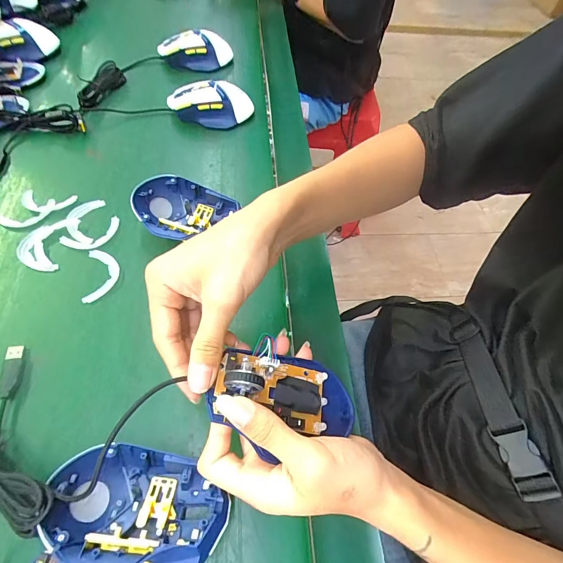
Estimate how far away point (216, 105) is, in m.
0.462
